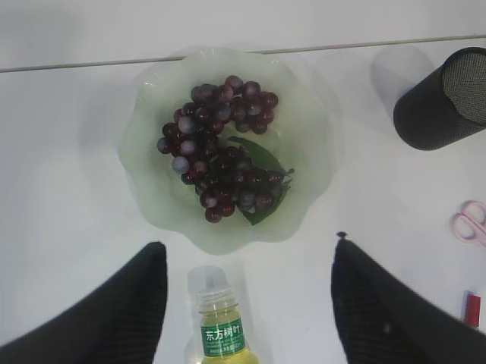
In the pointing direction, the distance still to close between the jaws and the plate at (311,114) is 303 millimeters.
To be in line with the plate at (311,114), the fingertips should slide 71 millimeters right.
